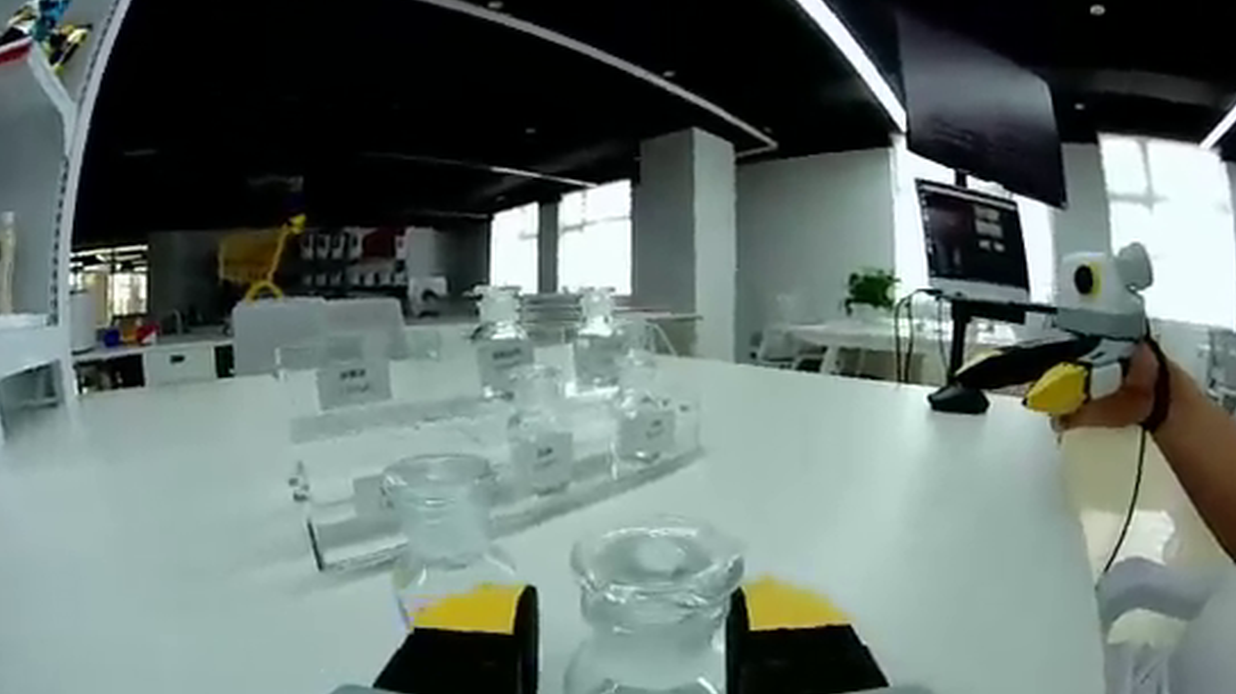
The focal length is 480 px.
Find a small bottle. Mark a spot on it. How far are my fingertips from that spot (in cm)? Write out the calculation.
Where the fingertips would meet: pixel (621, 537), depth ≈ 12.4 cm
Small bottle: pixel (540, 440), depth ≈ 32.3 cm
Ahead = object depth − fingertip depth = 32.3 − 12.4 = 19.9 cm
Right of the fingertips ≈ -5.9 cm
Down from the fingertips ≈ 1.0 cm
Total distance = √(ahead² + right² + down²) = √(19.9² + (-5.9)² + 1.0²) = 20.8 cm
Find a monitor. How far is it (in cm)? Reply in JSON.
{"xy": [970, 228], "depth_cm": 83.7}
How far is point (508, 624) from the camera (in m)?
0.08
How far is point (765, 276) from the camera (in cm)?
503.3
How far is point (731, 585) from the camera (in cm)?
9.6
